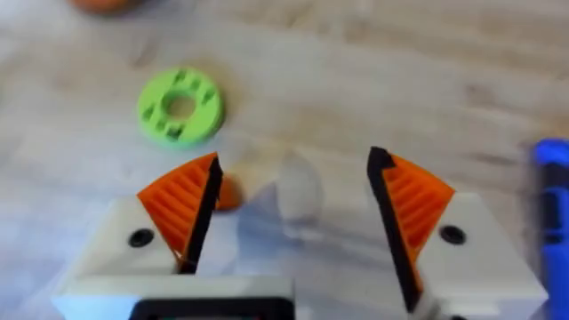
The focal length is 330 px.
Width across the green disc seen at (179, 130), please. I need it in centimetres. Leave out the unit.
9.0
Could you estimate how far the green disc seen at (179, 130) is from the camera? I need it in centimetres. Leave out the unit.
34.5
